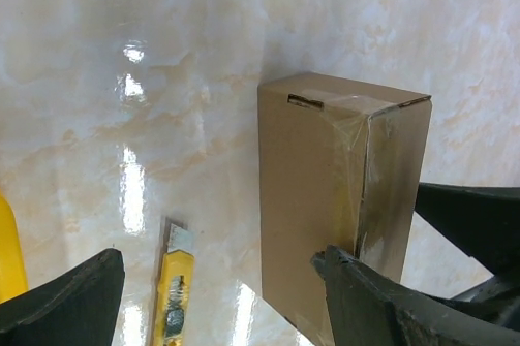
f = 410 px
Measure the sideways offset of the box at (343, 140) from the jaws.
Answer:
right 6.3 cm
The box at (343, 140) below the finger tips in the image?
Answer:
no
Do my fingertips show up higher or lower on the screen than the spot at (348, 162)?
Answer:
lower
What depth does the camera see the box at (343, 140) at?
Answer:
about 21.2 cm
